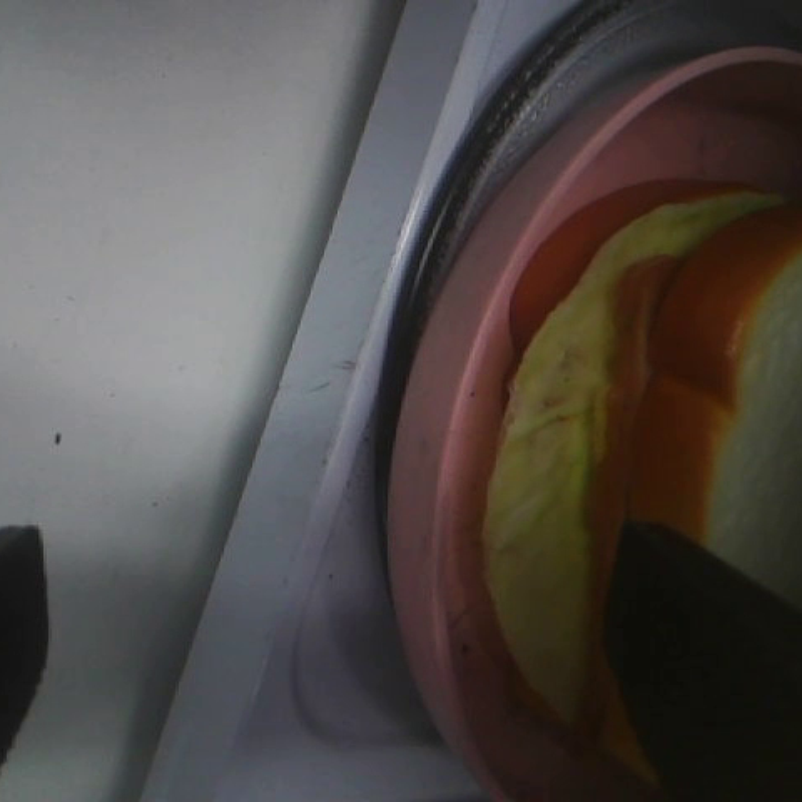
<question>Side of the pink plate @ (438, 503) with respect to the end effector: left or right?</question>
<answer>My answer: right.</answer>
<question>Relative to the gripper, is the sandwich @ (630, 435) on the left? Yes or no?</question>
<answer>no</answer>
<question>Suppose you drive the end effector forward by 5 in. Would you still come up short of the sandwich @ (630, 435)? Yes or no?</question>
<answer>no</answer>
